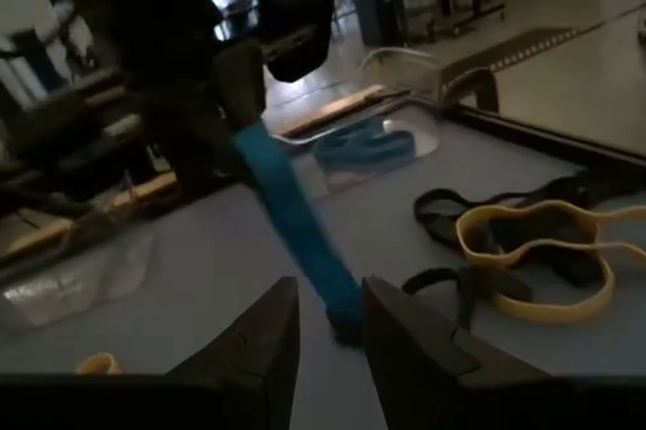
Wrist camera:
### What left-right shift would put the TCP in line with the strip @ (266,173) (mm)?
24 millimetres to the left

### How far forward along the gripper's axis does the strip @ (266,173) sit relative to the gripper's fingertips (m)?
Approximately 0.093 metres

